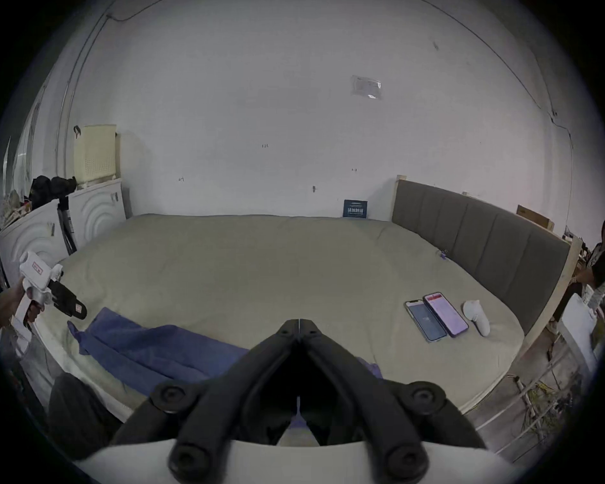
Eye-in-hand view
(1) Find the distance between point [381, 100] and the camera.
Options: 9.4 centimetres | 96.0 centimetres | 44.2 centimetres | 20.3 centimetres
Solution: 96.0 centimetres
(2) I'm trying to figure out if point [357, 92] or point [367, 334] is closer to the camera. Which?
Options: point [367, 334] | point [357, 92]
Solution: point [367, 334]
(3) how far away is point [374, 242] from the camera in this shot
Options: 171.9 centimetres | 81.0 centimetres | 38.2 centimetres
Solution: 81.0 centimetres
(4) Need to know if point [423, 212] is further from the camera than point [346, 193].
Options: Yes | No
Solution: No
